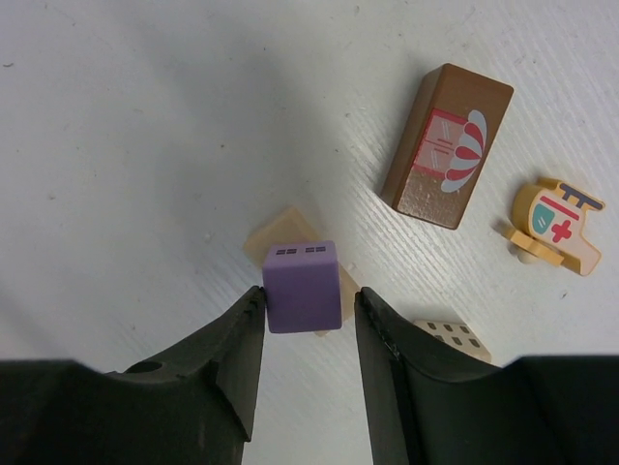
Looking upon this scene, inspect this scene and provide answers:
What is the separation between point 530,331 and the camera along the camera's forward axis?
202mm

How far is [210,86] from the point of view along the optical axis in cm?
17.0

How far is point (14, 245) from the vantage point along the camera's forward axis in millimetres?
188

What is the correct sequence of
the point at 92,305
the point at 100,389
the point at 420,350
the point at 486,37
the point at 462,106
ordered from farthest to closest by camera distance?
the point at 92,305 > the point at 486,37 > the point at 462,106 > the point at 420,350 > the point at 100,389

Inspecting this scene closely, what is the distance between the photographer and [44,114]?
0.173 m

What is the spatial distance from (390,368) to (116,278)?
163 mm

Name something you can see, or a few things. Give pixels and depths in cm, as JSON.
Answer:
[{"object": "small purple wooden cube", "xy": [303, 281], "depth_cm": 14.9}, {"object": "yellow painted figure block", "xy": [558, 225], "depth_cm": 17.2}, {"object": "flat pale tan wooden block", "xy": [282, 232], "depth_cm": 17.5}]

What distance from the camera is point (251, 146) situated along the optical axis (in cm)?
17.7

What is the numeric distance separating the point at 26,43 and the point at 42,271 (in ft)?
0.351

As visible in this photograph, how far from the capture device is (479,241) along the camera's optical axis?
18.9 cm

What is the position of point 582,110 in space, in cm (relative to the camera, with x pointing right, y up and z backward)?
(12.4, 5.7, -17.4)

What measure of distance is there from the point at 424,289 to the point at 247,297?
4.06 inches

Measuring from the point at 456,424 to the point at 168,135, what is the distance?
0.168 metres

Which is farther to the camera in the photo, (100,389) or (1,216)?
(1,216)

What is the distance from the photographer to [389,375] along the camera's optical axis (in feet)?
0.269

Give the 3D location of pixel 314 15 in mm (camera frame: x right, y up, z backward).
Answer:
(0, 95, -163)

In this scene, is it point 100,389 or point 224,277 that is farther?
point 224,277

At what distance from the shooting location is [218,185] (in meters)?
0.182
